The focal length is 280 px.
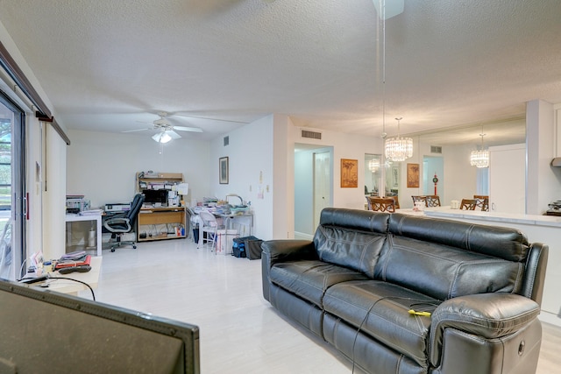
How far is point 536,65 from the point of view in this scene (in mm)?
2682

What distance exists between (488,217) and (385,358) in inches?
79.3

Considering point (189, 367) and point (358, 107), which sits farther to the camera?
point (358, 107)

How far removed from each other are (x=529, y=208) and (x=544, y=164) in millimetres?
617

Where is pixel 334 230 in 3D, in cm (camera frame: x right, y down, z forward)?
(56, 45, 294)

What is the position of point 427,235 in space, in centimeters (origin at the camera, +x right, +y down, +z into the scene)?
(113, 37, 218)

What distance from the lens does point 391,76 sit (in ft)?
9.83

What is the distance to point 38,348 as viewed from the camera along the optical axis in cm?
52

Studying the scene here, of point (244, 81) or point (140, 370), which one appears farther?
point (244, 81)

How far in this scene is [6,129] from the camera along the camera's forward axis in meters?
2.53

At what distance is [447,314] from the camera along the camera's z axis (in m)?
1.39

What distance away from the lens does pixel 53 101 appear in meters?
3.83

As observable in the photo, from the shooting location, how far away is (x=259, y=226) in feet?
16.6

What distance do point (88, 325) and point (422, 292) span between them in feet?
6.84

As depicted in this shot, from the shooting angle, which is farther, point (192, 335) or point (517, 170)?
point (517, 170)

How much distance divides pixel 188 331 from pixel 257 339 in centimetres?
206

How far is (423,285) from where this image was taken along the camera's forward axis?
2.01 m

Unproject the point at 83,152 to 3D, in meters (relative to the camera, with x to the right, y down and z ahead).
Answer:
(-4.16, -0.72, 5.99)

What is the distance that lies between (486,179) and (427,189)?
3.97ft

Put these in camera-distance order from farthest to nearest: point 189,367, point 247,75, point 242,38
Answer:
point 247,75 → point 242,38 → point 189,367

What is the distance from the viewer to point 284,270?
2.54m

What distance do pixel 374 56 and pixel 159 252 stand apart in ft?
15.1

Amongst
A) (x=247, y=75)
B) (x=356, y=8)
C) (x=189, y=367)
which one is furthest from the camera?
(x=247, y=75)
